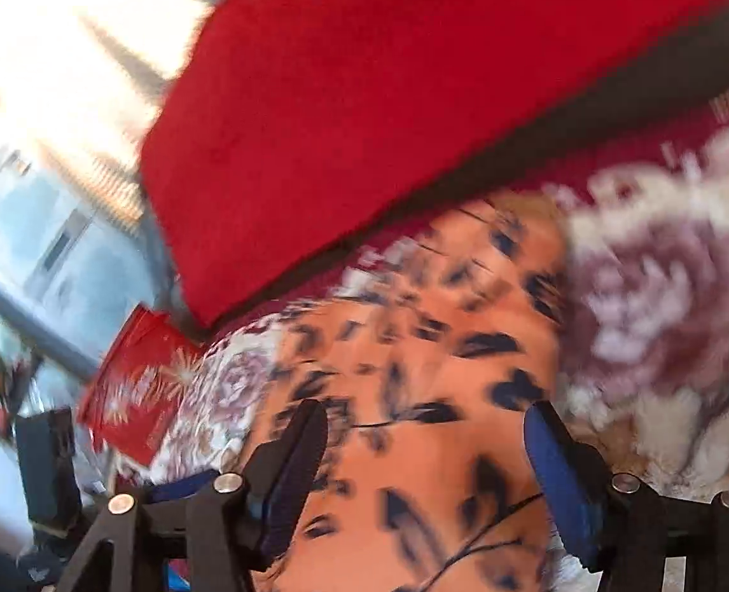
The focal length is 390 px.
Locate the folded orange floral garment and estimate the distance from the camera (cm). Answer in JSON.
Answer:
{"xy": [434, 412], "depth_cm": 16.9}

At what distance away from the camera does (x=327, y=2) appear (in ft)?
1.337

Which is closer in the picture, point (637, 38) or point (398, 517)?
point (398, 517)

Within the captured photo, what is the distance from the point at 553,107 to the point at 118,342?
827mm

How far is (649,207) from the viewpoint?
0.679 feet

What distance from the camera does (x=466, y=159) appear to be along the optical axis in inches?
14.79

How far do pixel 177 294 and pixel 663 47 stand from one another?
108.6cm

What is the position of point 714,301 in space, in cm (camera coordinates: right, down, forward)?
(17.5, 0.2, 14.0)

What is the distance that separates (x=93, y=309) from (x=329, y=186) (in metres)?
1.186

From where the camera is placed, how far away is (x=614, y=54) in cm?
24.5

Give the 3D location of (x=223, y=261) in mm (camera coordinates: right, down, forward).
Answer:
(-280, -67, 741)

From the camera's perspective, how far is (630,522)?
0.186 feet

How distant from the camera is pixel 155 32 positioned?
72.8 centimetres

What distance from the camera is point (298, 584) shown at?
0.516 feet

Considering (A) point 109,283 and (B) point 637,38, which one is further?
(A) point 109,283

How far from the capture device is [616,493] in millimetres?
66

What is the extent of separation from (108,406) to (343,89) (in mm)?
698

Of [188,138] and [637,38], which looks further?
[188,138]
